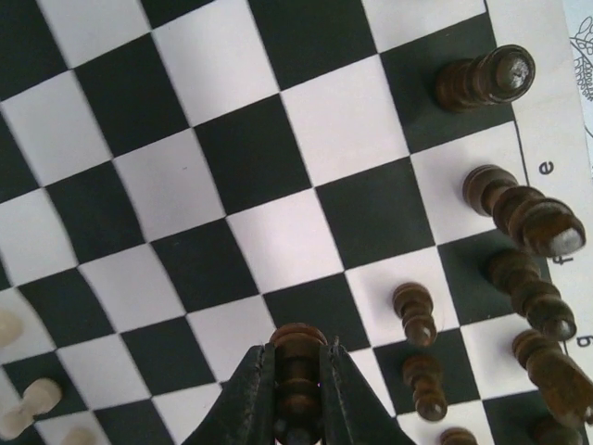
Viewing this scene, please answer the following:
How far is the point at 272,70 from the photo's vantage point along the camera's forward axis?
0.474 ft

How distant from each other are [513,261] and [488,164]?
3.7 cm

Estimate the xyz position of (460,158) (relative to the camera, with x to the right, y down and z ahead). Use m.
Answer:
(0.059, -0.023, 0.145)

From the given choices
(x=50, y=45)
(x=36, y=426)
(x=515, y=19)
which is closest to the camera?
(x=515, y=19)

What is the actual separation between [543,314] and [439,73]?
8.4cm

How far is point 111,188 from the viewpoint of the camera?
0.543ft

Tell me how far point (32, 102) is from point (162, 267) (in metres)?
0.085

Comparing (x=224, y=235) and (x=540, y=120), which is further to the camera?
(x=224, y=235)

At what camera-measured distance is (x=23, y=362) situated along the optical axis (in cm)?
19.9

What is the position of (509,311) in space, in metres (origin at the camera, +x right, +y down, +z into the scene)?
(0.085, 0.036, 0.160)

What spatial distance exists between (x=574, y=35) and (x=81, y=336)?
0.769ft

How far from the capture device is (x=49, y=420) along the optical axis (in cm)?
20.9

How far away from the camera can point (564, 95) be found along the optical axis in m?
0.135

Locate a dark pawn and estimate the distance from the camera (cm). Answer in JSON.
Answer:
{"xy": [299, 336], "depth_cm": 9.7}

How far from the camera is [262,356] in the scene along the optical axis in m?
0.084

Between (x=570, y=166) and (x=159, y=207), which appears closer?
(x=570, y=166)

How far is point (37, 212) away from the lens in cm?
17.3

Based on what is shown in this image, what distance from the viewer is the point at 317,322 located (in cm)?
17.2
